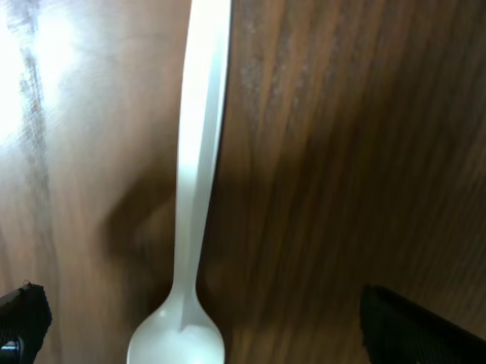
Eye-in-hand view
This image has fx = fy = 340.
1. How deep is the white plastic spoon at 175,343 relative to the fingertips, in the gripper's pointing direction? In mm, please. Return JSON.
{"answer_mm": 19}
